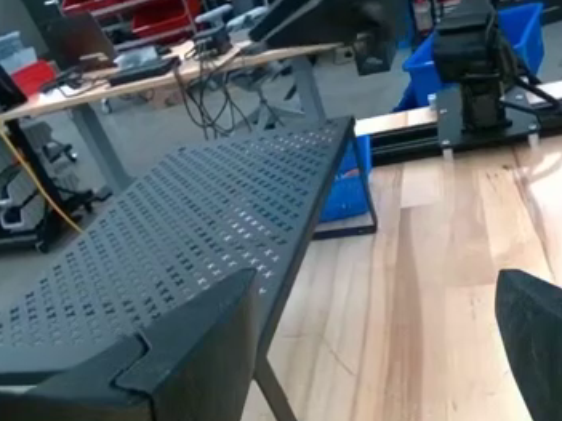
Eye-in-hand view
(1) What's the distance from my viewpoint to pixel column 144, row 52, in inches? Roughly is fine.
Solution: About 99 inches
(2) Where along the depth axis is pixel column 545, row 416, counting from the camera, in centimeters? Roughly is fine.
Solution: About 8 centimeters
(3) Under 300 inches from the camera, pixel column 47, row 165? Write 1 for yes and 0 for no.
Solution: 1
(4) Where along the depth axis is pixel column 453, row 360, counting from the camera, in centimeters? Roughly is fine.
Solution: About 39 centimeters
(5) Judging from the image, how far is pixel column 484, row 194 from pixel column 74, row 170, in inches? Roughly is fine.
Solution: About 129 inches
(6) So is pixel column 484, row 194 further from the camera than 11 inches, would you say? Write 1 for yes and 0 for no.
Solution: 1
